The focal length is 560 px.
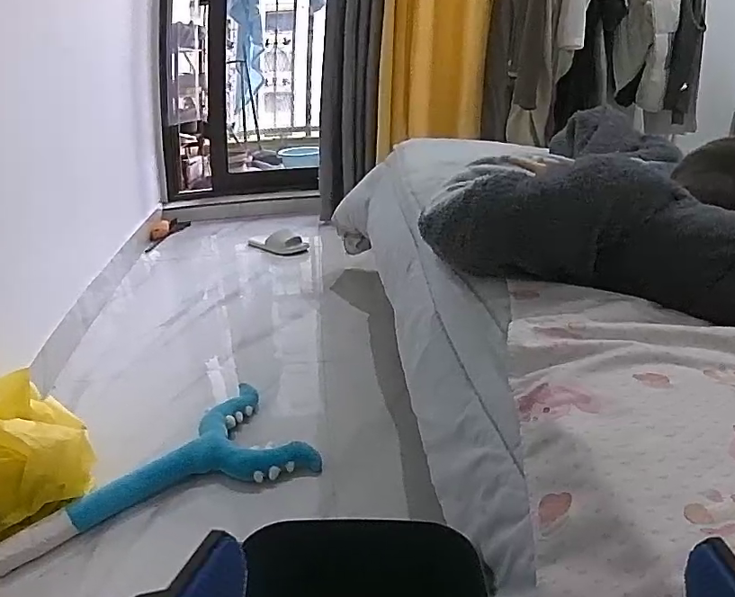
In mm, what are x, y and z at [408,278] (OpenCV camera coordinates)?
(63, -31, 848)

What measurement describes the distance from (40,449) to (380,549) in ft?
2.097

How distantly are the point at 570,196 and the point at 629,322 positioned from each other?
0.134 meters

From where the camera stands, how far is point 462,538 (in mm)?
445

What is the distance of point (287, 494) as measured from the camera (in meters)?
0.883

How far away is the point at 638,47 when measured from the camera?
6.169 ft

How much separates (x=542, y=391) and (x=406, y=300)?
452mm

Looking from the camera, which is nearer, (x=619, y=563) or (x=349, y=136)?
(x=619, y=563)

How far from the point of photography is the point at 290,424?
1.056 metres

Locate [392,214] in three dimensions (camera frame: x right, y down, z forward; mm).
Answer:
(49, -173, 1132)

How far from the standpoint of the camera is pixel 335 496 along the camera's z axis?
0.872 m

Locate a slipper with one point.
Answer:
(281, 244)

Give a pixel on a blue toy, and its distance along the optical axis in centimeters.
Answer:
[198, 462], 90.9 centimeters

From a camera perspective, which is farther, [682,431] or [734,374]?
[734,374]

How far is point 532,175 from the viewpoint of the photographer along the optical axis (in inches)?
20.76

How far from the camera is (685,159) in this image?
69.0 cm

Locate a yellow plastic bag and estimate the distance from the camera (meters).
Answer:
(5, 458), 0.737 meters

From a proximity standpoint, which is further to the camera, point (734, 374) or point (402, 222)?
point (402, 222)

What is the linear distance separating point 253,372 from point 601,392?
966 mm

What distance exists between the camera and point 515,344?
1.436 ft
